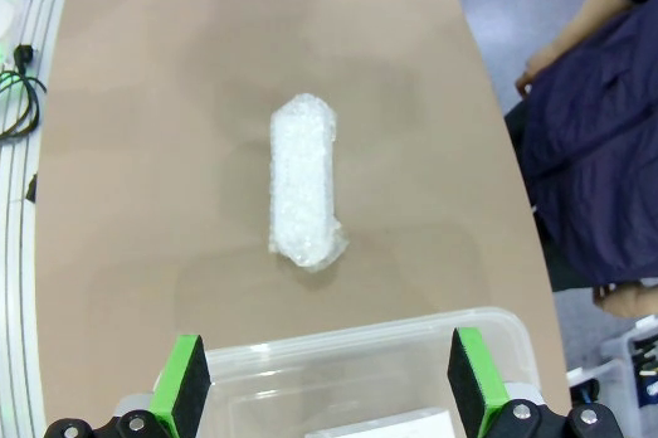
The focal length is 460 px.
**teleop here, will the bubble wrap at x=305, y=228 fit between the pads at 3 centimetres open? Write 1 for yes and 0 for no.**
0

